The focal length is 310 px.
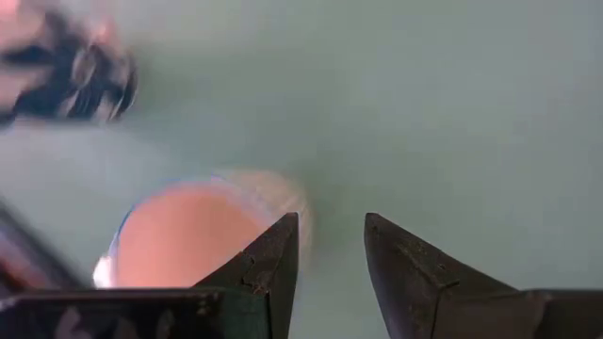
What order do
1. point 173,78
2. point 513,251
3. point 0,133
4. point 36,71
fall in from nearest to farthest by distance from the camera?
point 36,71
point 513,251
point 173,78
point 0,133

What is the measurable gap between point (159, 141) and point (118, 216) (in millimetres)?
78

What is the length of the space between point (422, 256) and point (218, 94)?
0.20 meters

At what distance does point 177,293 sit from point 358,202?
0.624ft

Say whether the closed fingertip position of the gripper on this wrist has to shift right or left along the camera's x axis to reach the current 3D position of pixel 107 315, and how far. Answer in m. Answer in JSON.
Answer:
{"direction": "left", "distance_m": 0.034}

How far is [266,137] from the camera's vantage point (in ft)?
0.73

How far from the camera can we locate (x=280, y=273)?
71mm

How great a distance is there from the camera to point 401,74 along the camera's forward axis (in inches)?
7.89

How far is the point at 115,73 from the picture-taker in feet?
0.68

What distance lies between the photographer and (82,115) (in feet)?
0.66

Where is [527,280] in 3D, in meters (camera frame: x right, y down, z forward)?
(0.150, 0.073, 0.203)

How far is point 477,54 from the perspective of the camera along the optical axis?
0.624ft

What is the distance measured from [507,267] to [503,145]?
0.08 m

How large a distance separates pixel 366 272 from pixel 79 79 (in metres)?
0.23

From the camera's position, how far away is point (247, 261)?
0.07m

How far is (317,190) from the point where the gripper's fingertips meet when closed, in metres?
0.11

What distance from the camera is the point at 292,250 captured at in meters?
0.09

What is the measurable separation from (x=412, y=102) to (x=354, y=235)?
10.1 cm

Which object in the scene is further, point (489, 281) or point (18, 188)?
point (18, 188)

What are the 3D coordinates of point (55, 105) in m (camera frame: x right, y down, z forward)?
(-0.144, -0.038, 0.174)

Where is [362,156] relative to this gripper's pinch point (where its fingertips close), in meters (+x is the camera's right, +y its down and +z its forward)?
(0.030, -0.030, 0.103)

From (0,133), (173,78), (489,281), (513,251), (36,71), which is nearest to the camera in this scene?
(489,281)

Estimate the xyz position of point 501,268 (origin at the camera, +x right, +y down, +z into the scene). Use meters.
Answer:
(0.134, 0.066, 0.205)

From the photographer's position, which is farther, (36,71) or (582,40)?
(582,40)

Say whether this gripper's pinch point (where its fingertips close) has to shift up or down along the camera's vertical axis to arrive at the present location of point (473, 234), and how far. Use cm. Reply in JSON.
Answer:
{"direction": "down", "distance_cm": 2.3}

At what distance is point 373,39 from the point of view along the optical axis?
201 millimetres

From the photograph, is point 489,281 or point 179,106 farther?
point 179,106
